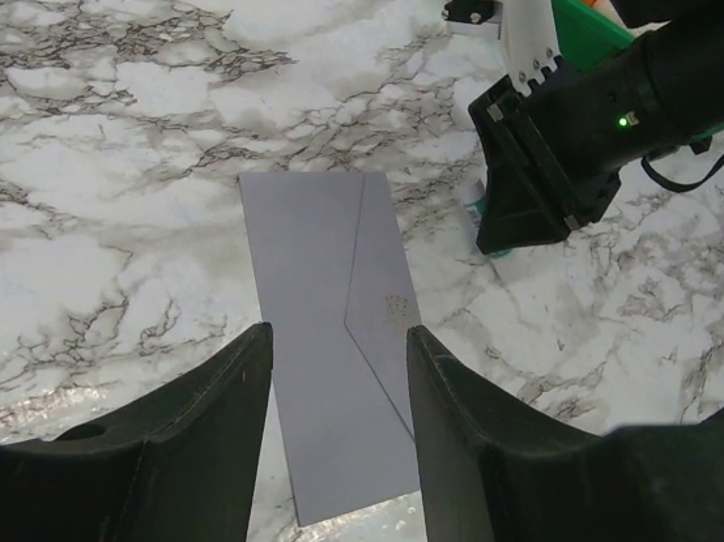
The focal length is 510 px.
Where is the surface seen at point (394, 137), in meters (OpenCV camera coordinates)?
(0.025, -0.105, 0.402)

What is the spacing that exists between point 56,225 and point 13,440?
0.114 meters

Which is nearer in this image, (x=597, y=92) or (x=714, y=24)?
(x=714, y=24)

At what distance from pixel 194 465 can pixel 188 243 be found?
0.245 metres

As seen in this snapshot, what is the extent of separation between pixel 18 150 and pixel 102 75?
0.236 ft

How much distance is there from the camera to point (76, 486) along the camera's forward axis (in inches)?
1.89

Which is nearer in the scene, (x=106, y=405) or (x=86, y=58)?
(x=106, y=405)

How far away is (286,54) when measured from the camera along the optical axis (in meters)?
0.385

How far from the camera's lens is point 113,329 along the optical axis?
0.276m

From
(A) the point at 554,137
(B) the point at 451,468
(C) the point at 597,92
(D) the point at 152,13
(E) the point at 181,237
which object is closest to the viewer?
(B) the point at 451,468

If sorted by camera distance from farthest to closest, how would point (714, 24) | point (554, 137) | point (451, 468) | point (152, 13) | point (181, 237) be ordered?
point (152, 13) → point (181, 237) → point (554, 137) → point (714, 24) → point (451, 468)

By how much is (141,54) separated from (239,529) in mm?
323

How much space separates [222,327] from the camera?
30.1 cm

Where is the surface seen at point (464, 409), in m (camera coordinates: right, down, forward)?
(0.017, 0.023, 0.085)

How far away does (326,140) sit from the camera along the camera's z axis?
14.73 inches

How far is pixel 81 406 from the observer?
0.259m

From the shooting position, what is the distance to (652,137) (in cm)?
25.6

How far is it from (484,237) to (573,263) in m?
0.119

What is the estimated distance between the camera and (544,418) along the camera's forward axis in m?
0.081

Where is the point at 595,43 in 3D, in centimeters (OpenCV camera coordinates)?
(22.6, -22.0, 49.2)

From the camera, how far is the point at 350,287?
34.2 cm

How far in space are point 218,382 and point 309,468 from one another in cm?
21.7

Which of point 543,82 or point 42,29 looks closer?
point 543,82
